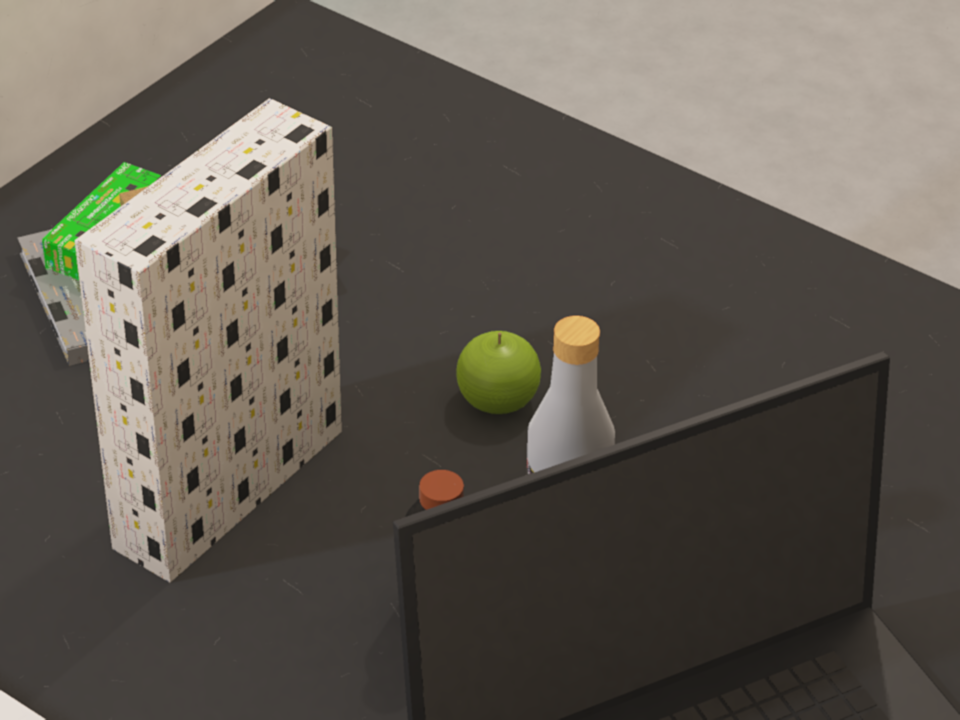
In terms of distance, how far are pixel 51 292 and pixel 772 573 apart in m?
0.656

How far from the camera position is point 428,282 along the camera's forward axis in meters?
2.040

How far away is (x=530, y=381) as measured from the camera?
1.893m

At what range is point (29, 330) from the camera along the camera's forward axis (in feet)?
6.522

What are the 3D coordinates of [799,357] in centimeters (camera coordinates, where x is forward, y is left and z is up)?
(197.7, -25.5, 0.2)

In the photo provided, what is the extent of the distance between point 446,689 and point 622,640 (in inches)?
5.18

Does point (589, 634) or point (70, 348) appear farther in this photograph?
point (70, 348)

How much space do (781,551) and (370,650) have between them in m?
0.297

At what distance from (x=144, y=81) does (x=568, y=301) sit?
19.91 inches

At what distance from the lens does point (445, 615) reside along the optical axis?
5.143 feet

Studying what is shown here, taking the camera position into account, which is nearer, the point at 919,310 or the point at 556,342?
the point at 556,342

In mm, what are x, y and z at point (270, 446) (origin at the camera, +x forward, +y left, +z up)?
(1823, 154, -64)

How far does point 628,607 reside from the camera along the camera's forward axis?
1643mm

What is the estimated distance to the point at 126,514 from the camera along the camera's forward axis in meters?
1.769

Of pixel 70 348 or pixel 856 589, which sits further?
pixel 70 348

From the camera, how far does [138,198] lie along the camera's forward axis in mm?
1647

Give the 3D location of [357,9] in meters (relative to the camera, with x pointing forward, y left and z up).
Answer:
(3.997, 0.198, 0.566)

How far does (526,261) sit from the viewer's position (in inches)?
81.17

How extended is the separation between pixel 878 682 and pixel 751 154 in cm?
208.8

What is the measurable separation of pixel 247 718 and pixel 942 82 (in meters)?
2.445

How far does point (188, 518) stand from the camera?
1.768m
